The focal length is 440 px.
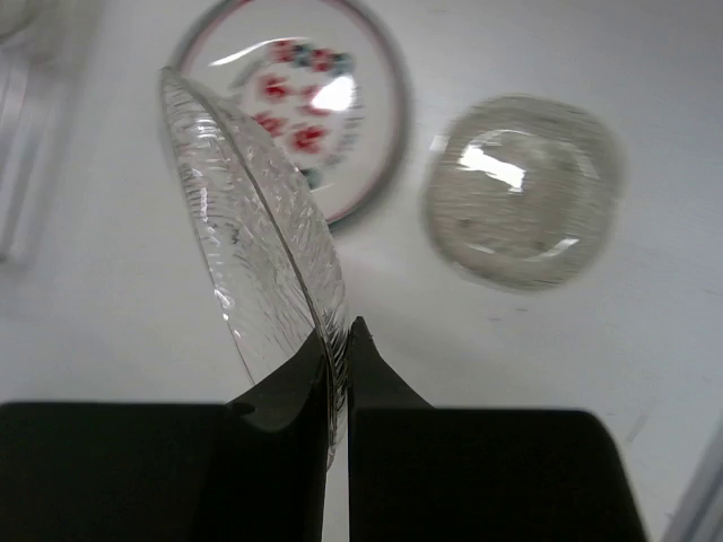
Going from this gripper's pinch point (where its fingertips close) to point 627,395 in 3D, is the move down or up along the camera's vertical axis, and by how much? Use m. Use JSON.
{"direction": "down", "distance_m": 0.079}

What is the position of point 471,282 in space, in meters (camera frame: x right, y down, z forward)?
(0.091, 0.004, 0.368)

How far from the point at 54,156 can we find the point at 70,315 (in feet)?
0.505

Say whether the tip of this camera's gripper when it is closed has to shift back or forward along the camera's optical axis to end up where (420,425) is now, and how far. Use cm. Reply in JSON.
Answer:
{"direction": "back", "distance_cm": 11.7}

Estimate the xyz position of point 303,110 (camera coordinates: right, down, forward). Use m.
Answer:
(-0.048, -0.137, 0.362)

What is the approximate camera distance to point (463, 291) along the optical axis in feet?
1.212

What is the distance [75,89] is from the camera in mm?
410

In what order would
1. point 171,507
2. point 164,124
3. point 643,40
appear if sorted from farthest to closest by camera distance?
1. point 164,124
2. point 643,40
3. point 171,507

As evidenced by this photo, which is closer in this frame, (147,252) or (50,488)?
(50,488)

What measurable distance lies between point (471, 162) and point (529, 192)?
0.171ft

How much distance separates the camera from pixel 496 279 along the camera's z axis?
0.363m

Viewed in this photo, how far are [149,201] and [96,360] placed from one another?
16.6 centimetres

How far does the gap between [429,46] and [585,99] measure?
130 mm

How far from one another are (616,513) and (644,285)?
0.379 m

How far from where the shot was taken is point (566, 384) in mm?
362

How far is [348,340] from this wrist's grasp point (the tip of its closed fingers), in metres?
0.030

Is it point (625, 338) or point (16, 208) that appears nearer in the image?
point (625, 338)

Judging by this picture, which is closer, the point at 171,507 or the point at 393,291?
the point at 171,507

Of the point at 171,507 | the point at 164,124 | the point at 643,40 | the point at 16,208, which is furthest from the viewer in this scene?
the point at 16,208

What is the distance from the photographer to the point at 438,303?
0.373 m

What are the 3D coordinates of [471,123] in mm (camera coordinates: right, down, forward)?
(89, -125, 357)

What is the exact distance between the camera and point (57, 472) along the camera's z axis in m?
0.030

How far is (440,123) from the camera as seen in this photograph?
36.1 centimetres

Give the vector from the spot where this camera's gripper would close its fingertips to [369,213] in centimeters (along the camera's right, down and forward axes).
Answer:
(1.3, -7.1, 22.7)

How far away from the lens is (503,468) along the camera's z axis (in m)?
0.031

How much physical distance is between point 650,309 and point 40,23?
23.33 inches

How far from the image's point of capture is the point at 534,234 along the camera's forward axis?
0.355m
